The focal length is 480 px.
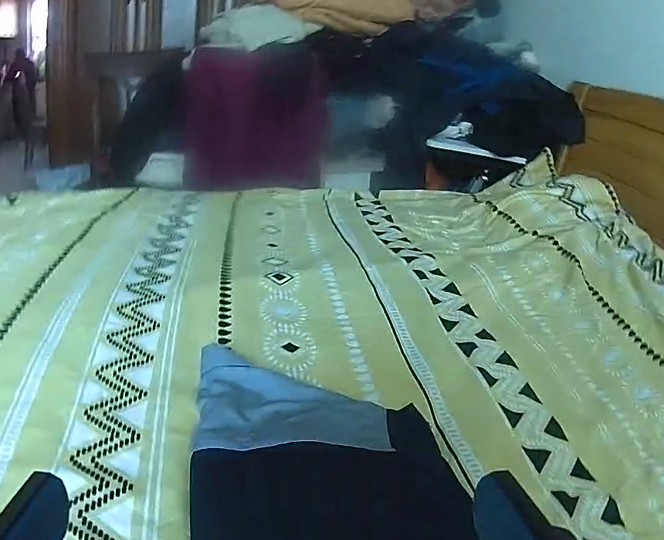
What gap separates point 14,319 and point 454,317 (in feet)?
2.29

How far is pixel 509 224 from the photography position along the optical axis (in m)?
1.16

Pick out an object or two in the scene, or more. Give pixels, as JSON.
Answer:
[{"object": "light blue-grey band", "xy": [279, 411]}]

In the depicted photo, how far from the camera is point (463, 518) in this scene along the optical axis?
37.7 centimetres

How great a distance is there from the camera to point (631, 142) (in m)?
1.19

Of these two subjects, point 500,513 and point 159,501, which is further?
point 159,501

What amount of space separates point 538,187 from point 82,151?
1.78 meters

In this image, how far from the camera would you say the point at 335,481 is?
39.5 centimetres

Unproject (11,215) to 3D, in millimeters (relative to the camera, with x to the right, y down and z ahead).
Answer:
(-770, -168, 973)

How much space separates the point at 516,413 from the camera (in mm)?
567

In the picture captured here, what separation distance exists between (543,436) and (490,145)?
1.15 metres

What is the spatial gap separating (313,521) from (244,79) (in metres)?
1.38

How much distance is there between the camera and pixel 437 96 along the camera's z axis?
59.03 inches

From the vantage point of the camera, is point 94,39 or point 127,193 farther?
point 94,39

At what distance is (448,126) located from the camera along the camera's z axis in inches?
58.20

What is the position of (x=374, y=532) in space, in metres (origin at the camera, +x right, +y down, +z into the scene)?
(0.041, 0.213, 0.348)

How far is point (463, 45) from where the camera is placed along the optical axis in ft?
5.24

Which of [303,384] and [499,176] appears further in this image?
[499,176]
